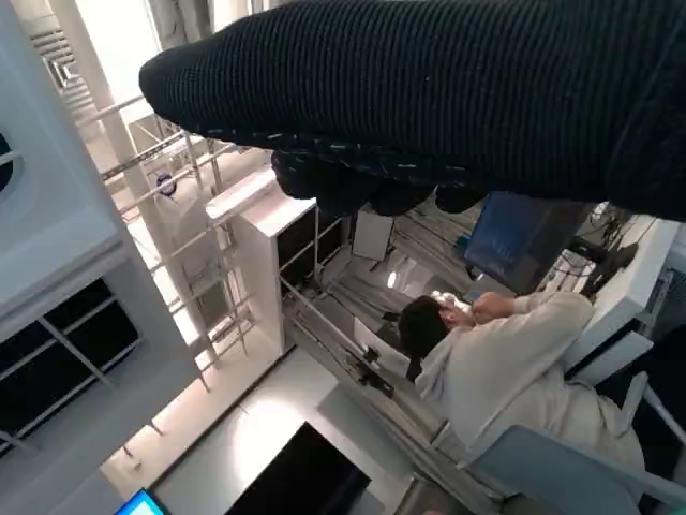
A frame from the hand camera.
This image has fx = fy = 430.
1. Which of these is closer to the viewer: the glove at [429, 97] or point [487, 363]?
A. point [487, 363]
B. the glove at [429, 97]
B. the glove at [429, 97]
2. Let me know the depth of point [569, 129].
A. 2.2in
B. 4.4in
A. 2.2in
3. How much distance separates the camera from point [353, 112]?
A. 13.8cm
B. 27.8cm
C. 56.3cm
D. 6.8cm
D. 6.8cm
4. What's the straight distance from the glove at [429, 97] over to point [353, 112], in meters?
0.012m.
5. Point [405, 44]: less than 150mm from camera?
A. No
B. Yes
B. Yes
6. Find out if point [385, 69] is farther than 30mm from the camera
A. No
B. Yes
B. Yes
